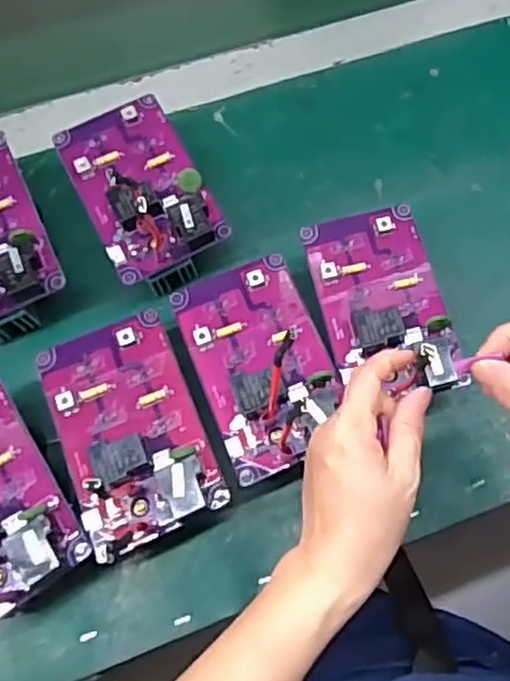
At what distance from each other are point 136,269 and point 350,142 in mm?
214

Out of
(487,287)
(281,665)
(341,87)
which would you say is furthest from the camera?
(341,87)

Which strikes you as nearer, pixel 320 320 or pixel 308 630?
pixel 308 630

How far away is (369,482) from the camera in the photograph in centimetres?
32.4

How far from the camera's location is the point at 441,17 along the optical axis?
58.5 cm

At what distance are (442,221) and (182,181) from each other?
0.695ft

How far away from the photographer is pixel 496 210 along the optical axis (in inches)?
20.81

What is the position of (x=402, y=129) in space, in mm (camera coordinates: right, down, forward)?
(126, -181, 551)

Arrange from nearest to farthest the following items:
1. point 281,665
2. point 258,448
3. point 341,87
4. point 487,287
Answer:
point 281,665 < point 258,448 < point 487,287 < point 341,87

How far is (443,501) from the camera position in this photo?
47.4cm

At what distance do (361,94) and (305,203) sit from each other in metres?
0.12

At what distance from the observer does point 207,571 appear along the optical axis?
1.522ft

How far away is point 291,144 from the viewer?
55.9 cm

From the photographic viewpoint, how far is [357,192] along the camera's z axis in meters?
0.54

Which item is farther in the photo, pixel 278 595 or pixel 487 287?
pixel 487 287

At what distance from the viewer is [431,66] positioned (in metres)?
0.57

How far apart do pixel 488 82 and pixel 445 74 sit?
0.128 ft

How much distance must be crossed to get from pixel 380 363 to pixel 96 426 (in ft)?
0.64

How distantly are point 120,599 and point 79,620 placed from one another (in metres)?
0.03

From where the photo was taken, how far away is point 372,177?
541 millimetres

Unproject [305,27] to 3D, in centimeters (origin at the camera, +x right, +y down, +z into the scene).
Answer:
(4.8, -30.0, 61.7)

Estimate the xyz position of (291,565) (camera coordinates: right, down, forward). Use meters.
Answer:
(0.019, 0.110, 0.344)

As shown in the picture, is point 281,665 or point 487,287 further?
point 487,287
